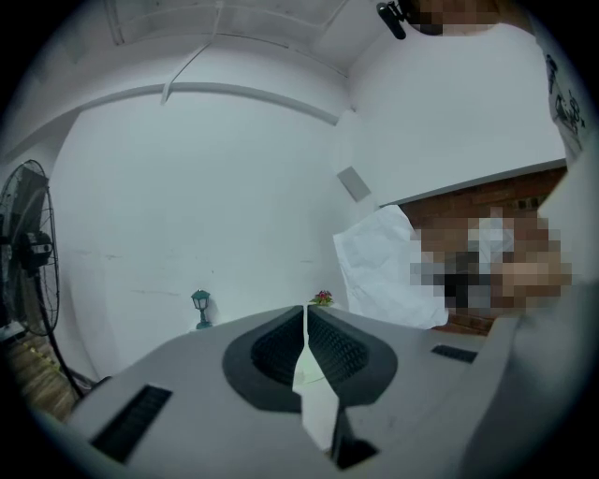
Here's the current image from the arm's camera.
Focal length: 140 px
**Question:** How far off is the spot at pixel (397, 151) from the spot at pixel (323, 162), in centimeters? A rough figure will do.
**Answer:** approx. 48 centimeters

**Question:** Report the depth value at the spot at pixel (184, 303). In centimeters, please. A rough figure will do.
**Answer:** approx. 51 centimeters

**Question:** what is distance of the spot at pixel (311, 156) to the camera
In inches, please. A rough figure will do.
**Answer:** approx. 33 inches

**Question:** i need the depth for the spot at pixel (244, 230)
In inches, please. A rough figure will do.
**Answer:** approx. 26 inches

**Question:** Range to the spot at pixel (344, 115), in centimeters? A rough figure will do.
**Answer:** approx. 86 centimeters

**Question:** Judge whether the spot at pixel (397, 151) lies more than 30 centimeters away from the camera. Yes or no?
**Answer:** yes

